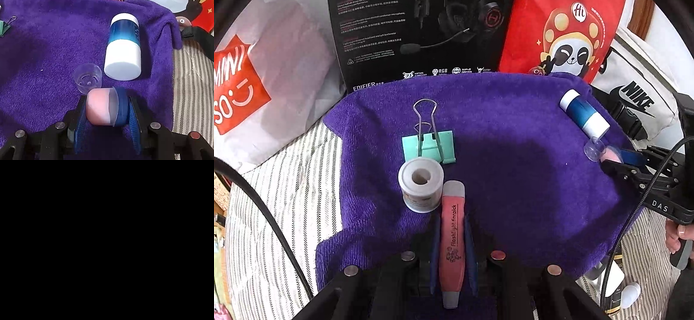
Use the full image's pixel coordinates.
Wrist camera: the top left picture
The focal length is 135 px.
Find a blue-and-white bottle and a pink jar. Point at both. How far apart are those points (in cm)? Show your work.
Blue-and-white bottle: at (124, 48), depth ~ 12.1 cm
Pink jar: at (99, 107), depth ~ 10.4 cm
Gap in the image plane ~ 5.4 cm
Depth gap = 12.1 - 10.4 = 1.7 cm
Distance = sqrt(gap in the image plane**2 + depth gap**2) = sqrt(5.4**2 + 1.7**2) = 5.7 cm
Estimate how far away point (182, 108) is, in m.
0.13
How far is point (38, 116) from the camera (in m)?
0.11
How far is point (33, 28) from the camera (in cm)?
18.1
